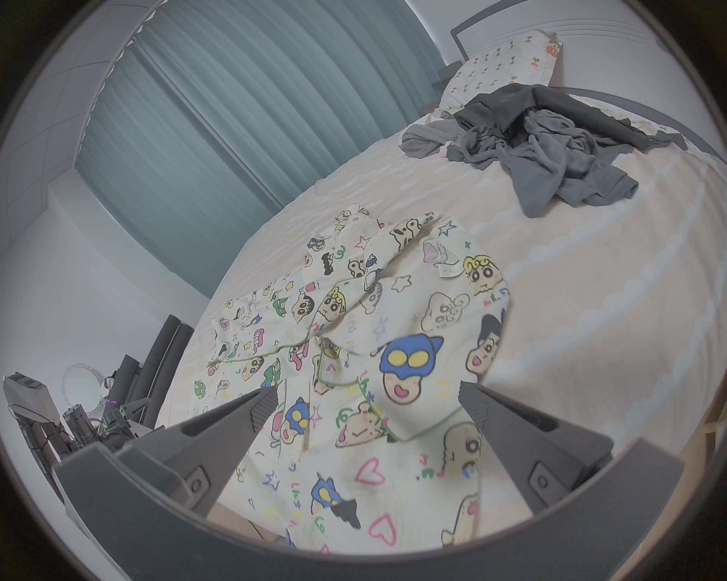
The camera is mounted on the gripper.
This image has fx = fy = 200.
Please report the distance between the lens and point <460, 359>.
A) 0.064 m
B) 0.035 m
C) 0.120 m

C

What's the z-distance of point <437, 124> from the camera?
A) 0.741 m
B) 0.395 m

B

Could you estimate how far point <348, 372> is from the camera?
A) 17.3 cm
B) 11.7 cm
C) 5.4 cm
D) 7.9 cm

A

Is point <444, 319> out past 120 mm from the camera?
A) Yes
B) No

A

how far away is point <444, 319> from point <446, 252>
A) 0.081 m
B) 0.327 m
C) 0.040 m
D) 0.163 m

A

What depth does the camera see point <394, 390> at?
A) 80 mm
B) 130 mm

B

